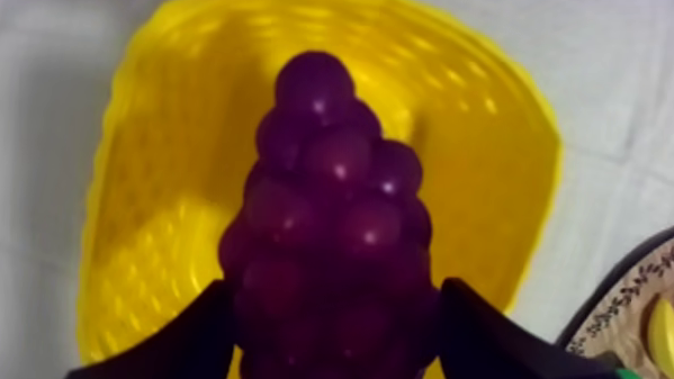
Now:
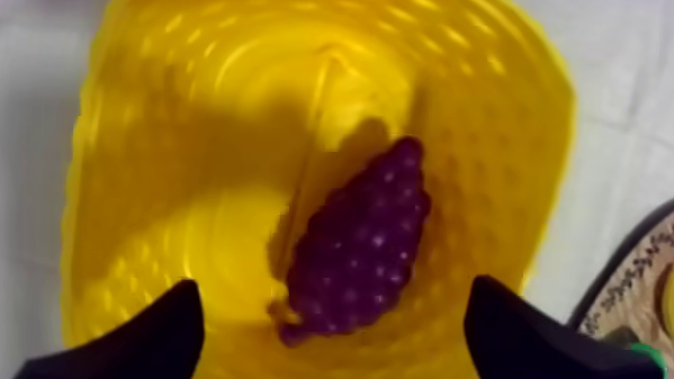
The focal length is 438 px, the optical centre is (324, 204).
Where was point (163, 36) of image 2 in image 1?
[180, 64]
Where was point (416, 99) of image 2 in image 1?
[417, 129]
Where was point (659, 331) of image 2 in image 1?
[644, 357]
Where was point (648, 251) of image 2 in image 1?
[636, 280]
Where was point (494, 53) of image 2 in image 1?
[488, 95]
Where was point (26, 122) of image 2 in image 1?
[46, 129]
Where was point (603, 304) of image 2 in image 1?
[589, 329]
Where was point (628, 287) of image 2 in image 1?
[614, 314]
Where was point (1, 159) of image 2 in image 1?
[20, 162]
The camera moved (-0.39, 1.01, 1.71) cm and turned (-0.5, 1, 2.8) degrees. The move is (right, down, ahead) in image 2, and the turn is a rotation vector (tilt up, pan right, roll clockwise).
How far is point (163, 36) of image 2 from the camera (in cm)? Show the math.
In image 1: (180, 64)
Lens distortion: too large to triangulate
Depth by eye ≈ 18.0 cm
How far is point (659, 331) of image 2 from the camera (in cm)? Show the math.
In image 1: (644, 357)
Lens distortion: too large to triangulate
Depth by eye ≈ 30.5 cm
